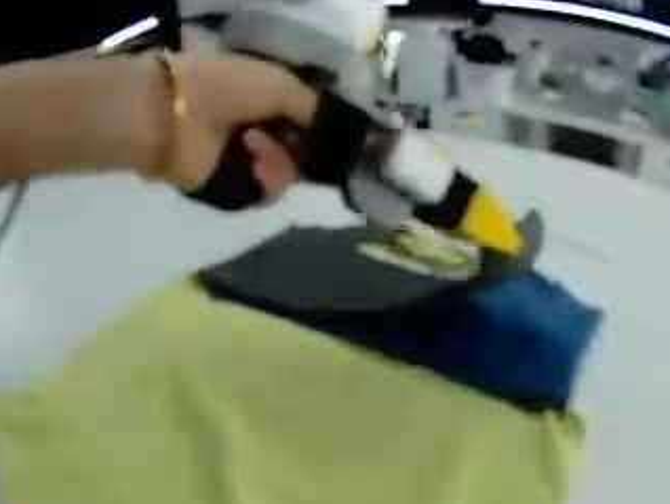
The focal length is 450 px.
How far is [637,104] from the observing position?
4617 millimetres

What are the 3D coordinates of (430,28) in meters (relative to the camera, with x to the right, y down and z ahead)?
(0.548, -1.344, 2.331)

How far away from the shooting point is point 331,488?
191mm

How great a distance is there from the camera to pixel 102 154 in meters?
0.157

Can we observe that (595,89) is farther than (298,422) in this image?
Yes

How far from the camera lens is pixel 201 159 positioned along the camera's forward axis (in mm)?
182

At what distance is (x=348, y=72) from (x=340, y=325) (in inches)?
7.35

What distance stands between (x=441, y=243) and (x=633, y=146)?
8.164 feet

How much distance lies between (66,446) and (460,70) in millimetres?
2634

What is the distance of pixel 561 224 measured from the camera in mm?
535

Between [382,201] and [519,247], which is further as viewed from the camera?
[519,247]

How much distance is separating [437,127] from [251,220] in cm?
214.8

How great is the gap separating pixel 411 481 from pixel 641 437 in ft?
0.500

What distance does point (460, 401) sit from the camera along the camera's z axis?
0.798 ft

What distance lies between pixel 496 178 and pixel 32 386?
2.405ft

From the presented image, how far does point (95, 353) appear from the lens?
31.0 centimetres

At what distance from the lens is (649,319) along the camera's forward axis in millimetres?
328

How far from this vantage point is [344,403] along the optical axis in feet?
0.811

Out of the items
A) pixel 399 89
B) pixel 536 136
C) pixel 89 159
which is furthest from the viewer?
pixel 536 136

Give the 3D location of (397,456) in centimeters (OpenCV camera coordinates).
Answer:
(3.3, 10.3, 20.8)

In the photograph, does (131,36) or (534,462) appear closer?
(534,462)

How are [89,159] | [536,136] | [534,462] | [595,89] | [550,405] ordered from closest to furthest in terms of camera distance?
1. [89,159]
2. [534,462]
3. [550,405]
4. [536,136]
5. [595,89]

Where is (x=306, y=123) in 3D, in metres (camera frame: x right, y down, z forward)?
(-0.012, -0.060, 0.198)
